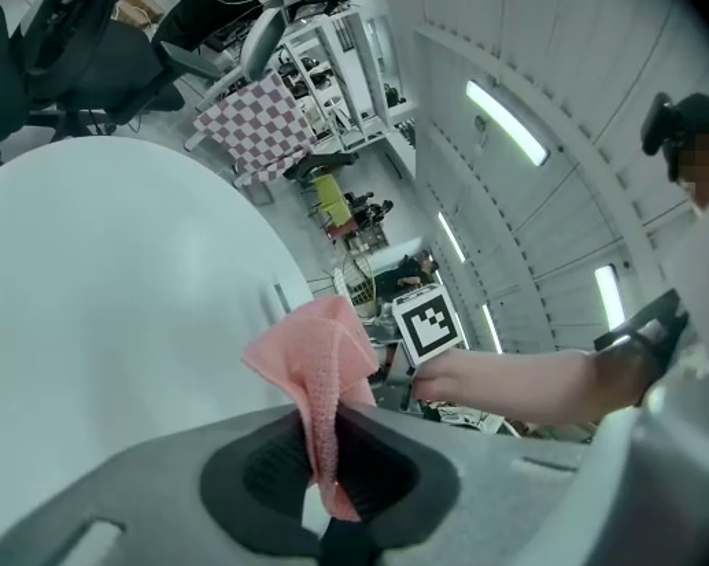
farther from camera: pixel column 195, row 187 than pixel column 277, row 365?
Yes

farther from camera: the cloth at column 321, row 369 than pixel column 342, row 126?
No

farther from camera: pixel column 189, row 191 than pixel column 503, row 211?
No

